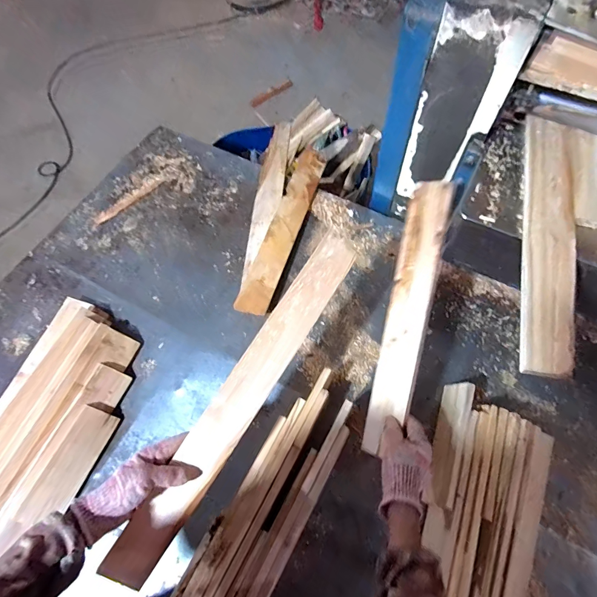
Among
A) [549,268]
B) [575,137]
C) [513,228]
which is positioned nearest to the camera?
[549,268]

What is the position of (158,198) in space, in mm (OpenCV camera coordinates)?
(-358, -255, 936)

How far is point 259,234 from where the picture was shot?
0.837m

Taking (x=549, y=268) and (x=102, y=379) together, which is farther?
(x=102, y=379)

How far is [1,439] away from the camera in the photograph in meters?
0.634

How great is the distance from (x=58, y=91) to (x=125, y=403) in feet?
7.404

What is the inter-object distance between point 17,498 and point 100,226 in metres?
0.599

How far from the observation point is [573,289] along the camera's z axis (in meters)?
0.455

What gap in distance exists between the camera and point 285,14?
2.229 metres

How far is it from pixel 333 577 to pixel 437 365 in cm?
41.7

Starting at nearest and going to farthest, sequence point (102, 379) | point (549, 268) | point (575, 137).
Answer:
point (549, 268) → point (575, 137) → point (102, 379)

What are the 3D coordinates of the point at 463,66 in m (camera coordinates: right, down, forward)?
(0.251, -0.347, 0.533)

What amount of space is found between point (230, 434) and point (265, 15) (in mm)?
2569

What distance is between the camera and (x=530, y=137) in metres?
0.587

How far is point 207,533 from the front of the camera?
0.540 metres

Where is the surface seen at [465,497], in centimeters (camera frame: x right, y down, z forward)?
(26.6, 31.8, 52.8)

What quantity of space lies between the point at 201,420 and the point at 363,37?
8.211ft

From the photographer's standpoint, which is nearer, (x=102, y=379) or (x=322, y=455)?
(x=322, y=455)

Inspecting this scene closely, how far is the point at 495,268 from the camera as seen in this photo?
1.987ft

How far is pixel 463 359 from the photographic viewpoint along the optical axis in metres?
0.695

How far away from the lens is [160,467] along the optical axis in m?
0.476

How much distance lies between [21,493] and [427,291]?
0.758 meters

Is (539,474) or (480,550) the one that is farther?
(539,474)
